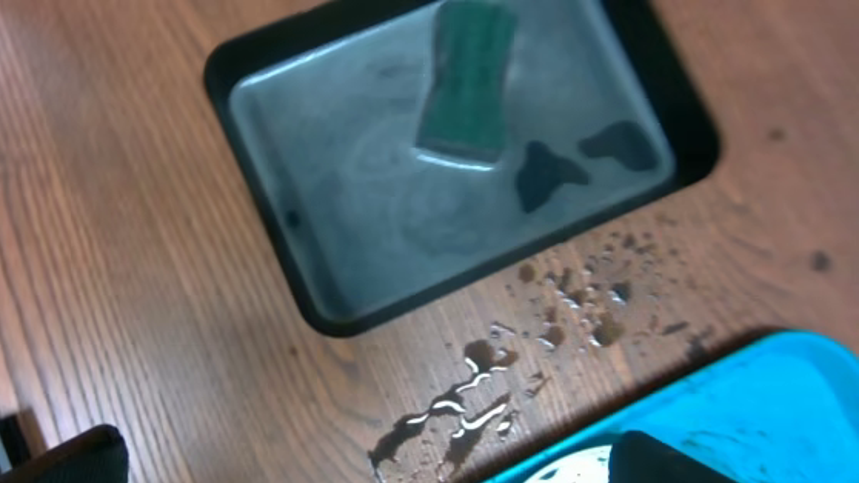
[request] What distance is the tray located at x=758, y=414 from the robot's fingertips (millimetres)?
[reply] 338 mm away.
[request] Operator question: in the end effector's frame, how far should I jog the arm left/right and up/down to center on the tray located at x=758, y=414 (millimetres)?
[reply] Move 250 mm right and 145 mm down.
